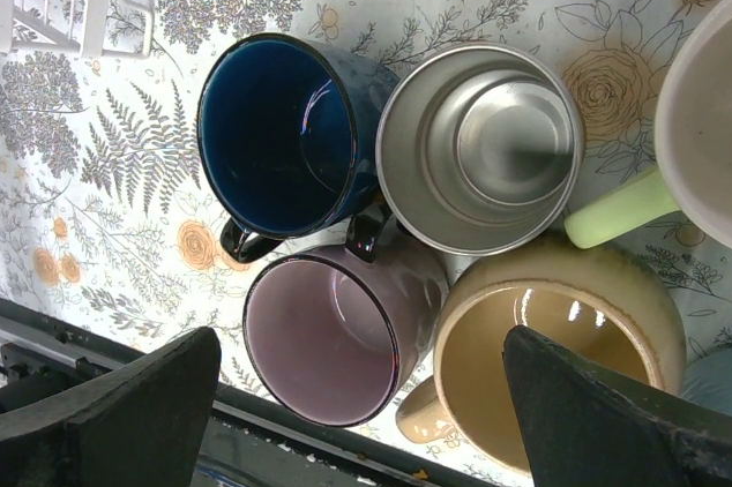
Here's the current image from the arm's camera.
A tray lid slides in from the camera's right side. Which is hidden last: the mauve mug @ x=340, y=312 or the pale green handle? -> the mauve mug
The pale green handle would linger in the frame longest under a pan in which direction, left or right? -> right
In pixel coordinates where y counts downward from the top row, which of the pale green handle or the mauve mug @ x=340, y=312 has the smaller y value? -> the pale green handle
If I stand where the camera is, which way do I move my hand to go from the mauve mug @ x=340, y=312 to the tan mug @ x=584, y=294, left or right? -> right
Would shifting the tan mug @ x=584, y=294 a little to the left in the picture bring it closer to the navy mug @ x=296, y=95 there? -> yes
